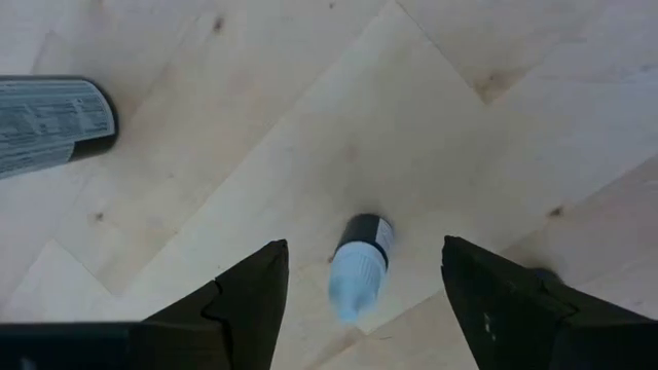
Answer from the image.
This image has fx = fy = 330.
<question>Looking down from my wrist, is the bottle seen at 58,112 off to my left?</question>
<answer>Yes.</answer>
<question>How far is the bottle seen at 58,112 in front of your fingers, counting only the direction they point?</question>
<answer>2.4 centimeters.</answer>
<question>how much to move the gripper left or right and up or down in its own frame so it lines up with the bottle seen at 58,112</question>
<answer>10.9 centimeters to the left / 4.0 centimeters up.</answer>
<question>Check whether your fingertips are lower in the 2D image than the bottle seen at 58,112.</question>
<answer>Yes.</answer>
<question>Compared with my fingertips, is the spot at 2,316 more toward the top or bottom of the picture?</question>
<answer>Bottom.</answer>
